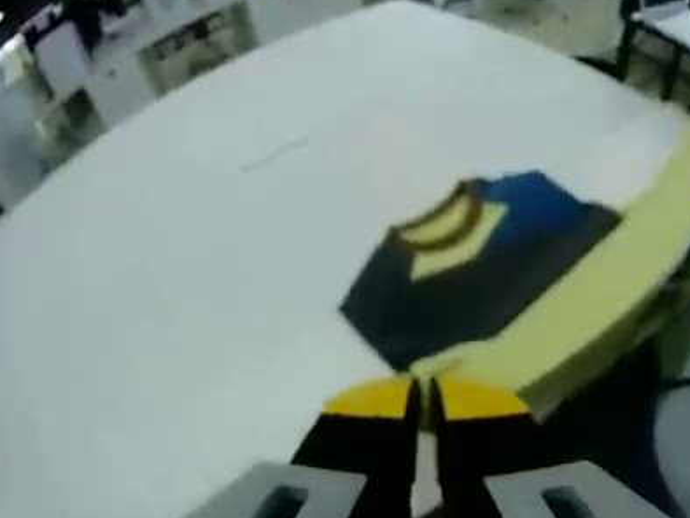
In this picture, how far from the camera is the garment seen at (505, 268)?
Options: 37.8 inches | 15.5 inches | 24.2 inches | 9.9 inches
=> 15.5 inches
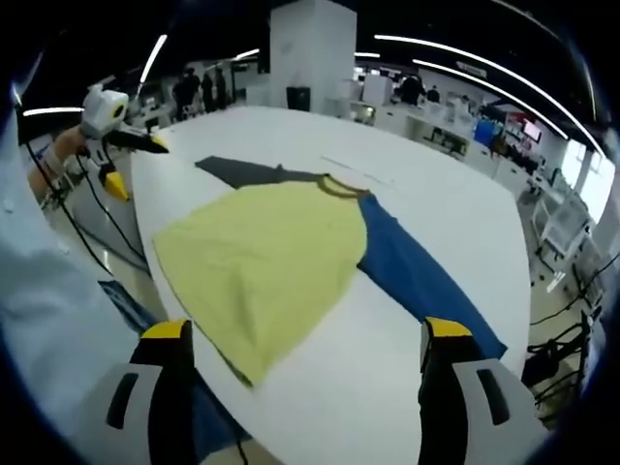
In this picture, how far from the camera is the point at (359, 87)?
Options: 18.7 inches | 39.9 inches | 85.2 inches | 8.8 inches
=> 85.2 inches
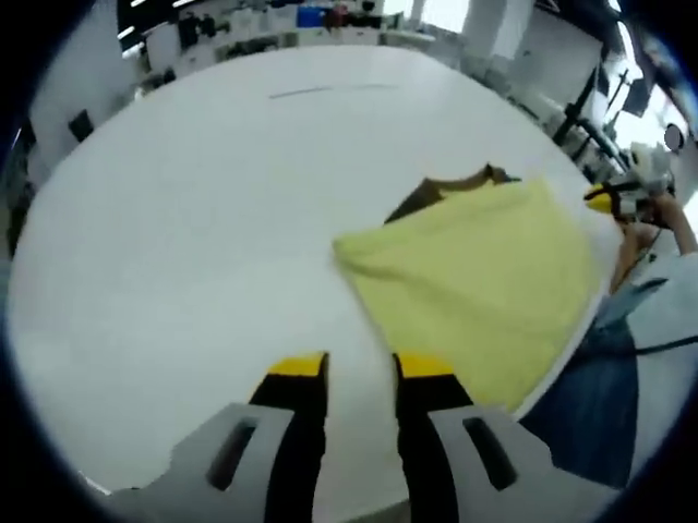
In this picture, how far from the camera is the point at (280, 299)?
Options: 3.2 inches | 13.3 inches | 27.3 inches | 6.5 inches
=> 6.5 inches
